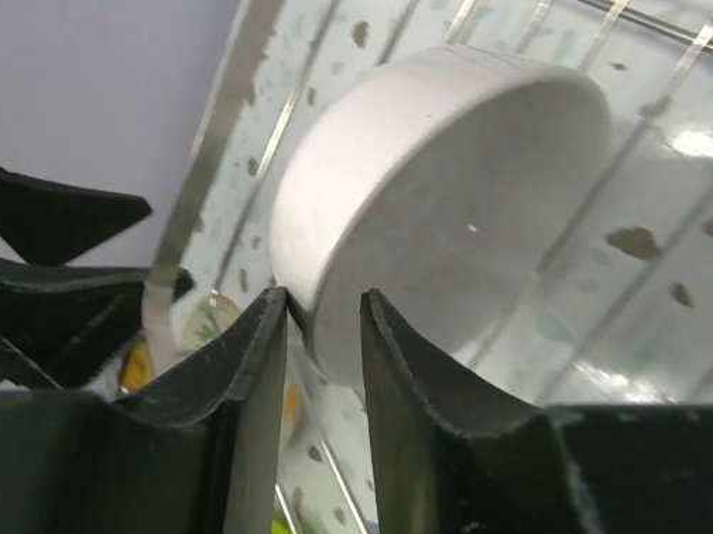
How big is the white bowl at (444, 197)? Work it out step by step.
True span ≈ 9.5 cm
Opposite edges: (316, 360), (518, 57)
Apparent span = √((518 − 316)² + (360 − 57)²) = 364 px
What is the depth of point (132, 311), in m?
0.27
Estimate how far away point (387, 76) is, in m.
0.14
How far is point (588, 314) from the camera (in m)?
0.20
